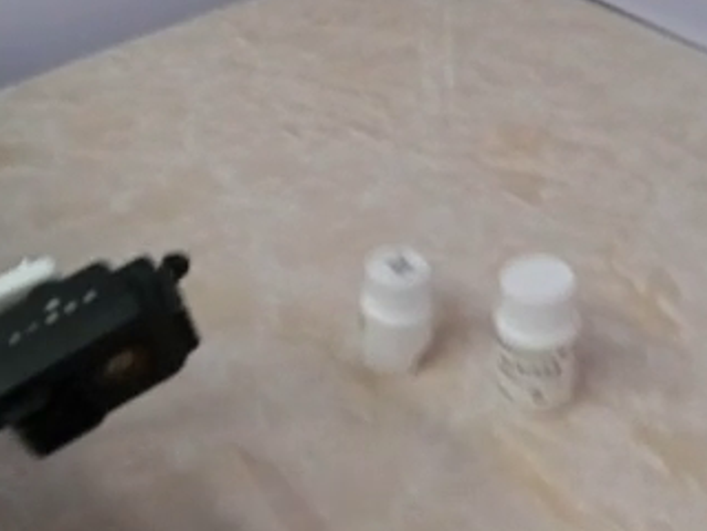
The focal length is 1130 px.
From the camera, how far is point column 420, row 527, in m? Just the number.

0.406

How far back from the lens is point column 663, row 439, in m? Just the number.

0.428

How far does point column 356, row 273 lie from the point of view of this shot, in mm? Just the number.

537

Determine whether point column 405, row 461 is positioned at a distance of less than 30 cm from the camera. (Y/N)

N

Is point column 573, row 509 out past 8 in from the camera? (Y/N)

Y

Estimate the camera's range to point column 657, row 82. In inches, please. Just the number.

26.3

